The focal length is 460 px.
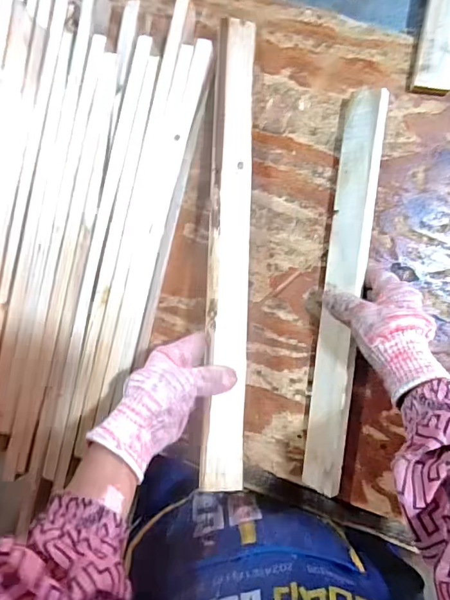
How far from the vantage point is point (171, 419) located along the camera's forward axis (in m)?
0.40

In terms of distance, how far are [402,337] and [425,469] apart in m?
0.12

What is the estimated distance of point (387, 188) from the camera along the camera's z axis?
1.669 feet

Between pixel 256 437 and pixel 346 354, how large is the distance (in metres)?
0.14

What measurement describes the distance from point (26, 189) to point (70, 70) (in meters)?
0.14

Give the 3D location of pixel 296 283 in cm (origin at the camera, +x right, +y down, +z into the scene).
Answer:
(8.0, -1.8, 51.4)

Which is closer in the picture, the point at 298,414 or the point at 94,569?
the point at 94,569

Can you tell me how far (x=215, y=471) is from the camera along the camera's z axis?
0.43m

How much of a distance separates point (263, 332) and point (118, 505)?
238 mm

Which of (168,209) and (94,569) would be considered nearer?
(94,569)

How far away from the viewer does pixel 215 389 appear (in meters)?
0.42

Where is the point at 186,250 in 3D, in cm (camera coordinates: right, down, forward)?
(-4.5, -5.6, 52.6)

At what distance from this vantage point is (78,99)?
50.0 centimetres

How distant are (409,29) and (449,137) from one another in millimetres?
134

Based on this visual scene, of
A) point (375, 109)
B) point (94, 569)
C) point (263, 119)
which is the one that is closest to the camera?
point (94, 569)

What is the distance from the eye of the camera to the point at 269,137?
0.51 m

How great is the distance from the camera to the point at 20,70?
0.49 meters

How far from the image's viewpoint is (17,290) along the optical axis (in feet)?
1.66

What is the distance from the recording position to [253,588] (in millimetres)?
377

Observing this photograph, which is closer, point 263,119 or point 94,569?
point 94,569

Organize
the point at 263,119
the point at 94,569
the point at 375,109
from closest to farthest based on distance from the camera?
the point at 94,569 → the point at 375,109 → the point at 263,119

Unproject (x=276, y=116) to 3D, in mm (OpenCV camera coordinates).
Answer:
(58, -208, 518)

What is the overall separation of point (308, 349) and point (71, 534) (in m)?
0.30
